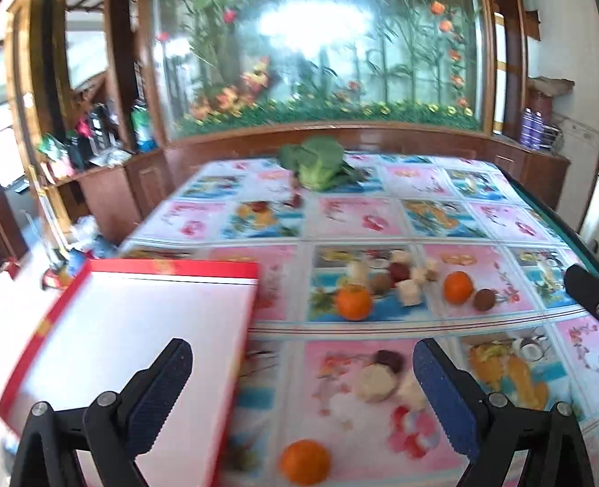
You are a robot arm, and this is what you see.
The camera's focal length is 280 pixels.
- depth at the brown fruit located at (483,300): 23.3 cm
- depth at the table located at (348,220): 41.1 cm
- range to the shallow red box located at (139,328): 24.7 cm
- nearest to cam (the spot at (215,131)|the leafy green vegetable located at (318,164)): the leafy green vegetable located at (318,164)
